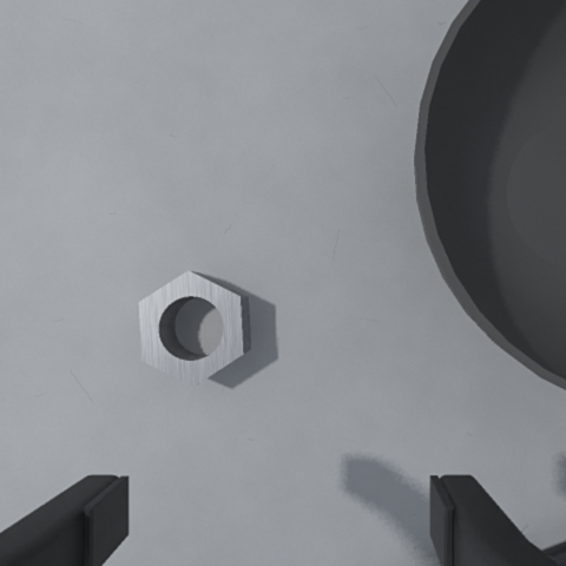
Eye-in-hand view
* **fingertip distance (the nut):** 107 mm
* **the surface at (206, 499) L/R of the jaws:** left
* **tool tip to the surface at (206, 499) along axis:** 101 mm
